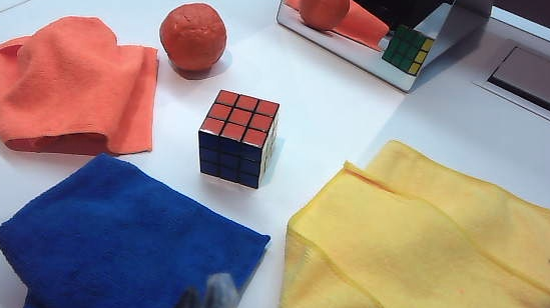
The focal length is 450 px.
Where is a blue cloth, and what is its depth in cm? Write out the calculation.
Position in the image: (120, 250)
Edge pixels: (6, 258), (260, 258)
Size in the image = 260 - 6 = 254 px
Real size ~ 18.4 cm
Depth = focal length * real size / size in the image = 450 * 18.4 / 254 = 32.6 cm
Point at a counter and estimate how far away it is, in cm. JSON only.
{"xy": [341, 110], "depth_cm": 48.8}
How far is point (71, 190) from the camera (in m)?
0.37
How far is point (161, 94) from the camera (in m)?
0.49
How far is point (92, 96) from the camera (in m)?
0.42
